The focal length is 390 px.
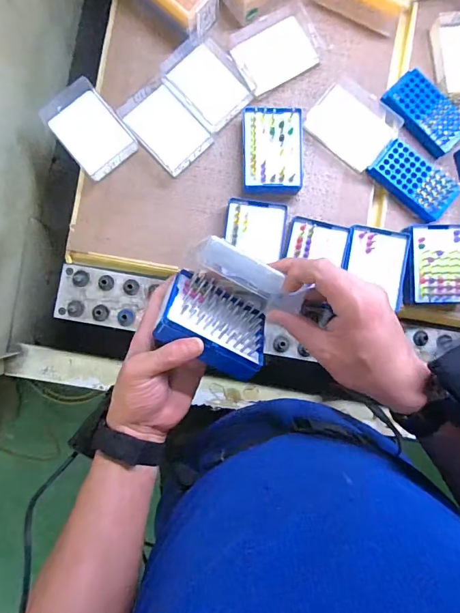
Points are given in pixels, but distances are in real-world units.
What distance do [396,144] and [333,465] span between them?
0.429 meters

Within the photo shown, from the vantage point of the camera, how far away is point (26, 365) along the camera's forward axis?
598mm

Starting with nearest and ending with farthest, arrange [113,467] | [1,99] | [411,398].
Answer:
[411,398]
[113,467]
[1,99]

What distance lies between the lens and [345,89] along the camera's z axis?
1.795 feet

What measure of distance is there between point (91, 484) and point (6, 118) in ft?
1.488

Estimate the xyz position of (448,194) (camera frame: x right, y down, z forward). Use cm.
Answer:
(29.0, -14.9, 52.3)

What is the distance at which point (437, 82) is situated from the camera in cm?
55.4

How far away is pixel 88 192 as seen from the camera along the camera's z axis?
535 millimetres

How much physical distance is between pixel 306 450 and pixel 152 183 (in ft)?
1.282

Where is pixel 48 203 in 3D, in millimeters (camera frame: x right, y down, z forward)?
(-300, -169, 650)

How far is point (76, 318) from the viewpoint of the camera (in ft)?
1.781

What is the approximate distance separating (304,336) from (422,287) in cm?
26.5

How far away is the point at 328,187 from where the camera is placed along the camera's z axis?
55.2 cm

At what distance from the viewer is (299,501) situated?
28.4 centimetres

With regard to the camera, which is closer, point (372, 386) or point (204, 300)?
point (372, 386)

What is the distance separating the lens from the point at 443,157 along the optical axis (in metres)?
0.559

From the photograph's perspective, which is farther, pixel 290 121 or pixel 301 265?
pixel 290 121

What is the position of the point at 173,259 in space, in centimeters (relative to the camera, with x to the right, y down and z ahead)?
(-7.7, -6.3, 52.9)

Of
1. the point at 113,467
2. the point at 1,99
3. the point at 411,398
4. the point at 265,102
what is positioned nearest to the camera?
the point at 411,398

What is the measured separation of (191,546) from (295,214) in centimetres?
42.0

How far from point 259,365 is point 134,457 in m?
0.143

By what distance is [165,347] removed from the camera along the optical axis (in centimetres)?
35.6

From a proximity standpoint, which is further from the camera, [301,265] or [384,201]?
[384,201]
